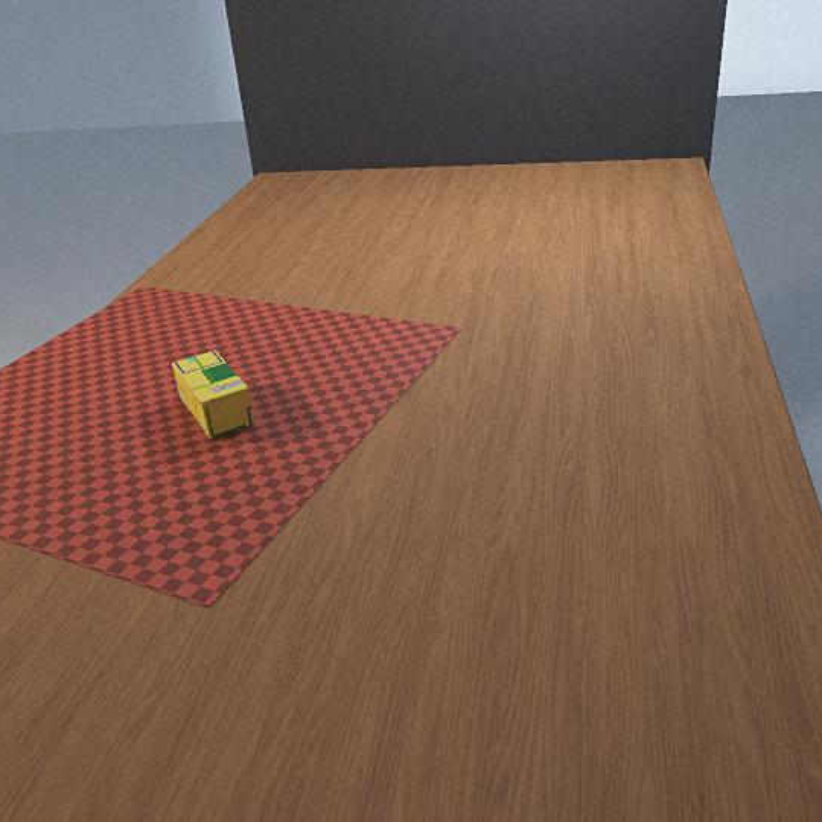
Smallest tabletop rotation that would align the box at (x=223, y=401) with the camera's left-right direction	60 degrees
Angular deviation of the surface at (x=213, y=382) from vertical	90 degrees
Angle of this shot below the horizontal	31 degrees
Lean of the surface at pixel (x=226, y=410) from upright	0 degrees
